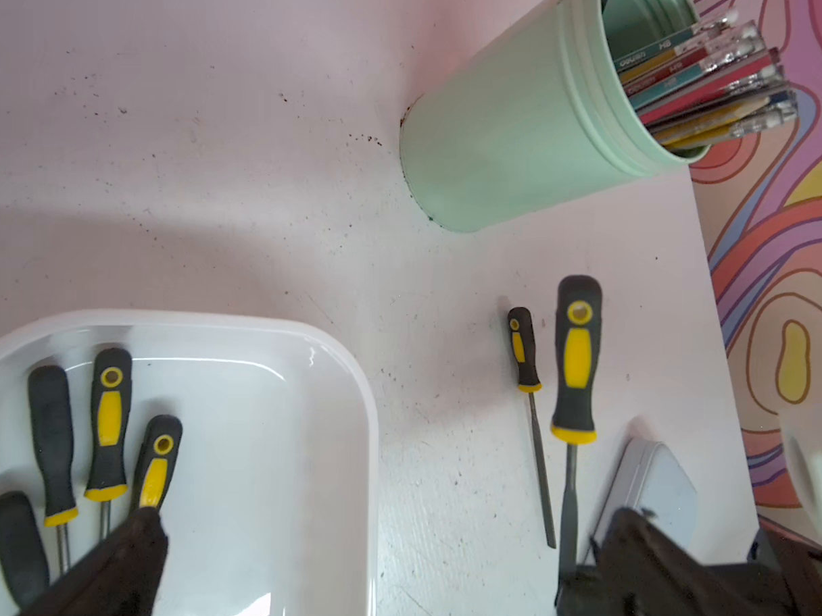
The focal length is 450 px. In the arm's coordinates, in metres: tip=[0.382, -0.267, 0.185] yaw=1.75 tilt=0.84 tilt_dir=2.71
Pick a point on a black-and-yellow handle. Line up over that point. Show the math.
Black-and-yellow handle: at (111, 373)
Spot straight below the gripper: (208, 436)
Offset right in the image ≈ -0.047 m
Offset up in the image ≈ 0.031 m
Image right, in the arm's axes = (cos(yaw), sin(yaw)) = (cos(1.75), sin(1.75)) = (-0.178, 0.984)
Image up, in the arm's axes = (-sin(yaw), cos(yaw)) = (-0.984, -0.178)
Move = offset right · image right + offset up · image up = -0.047 · (-0.178, 0.984) + 0.031 · (-0.984, -0.178) = (-0.022, -0.052) m
Target = tip + move = (0.382, -0.267) + (-0.022, -0.052) = (0.360, -0.319) m
Distance to move = √((-0.022)² + (-0.052)²) = 0.056 m
Lined up already (within 0.02 m)? 0.056 ≥ 0.02, so no
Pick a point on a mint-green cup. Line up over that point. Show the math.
Mint-green cup: at (530, 134)
Spot straight below the gripper: (208, 436)
Offset right in the image ≈ 0.127 m
Offset up in the image ≈ 0.144 m
Image right, in the arm's axes = (cos(yaw), sin(yaw)) = (cos(1.75), sin(1.75)) = (-0.178, 0.984)
Image up, in the arm's axes = (-sin(yaw), cos(yaw)) = (-0.984, -0.178)
Move = offset right · image right + offset up · image up = 0.127 · (-0.178, 0.984) + 0.144 · (-0.984, -0.178) = (-0.164, 0.099) m
Target = tip + move = (0.382, -0.267) + (-0.164, 0.099) = (0.218, -0.168) m
Distance to move = √((-0.164)² + 0.099²) = 0.192 m
Lined up already (within 0.02 m)? 0.192 ≥ 0.02, so no
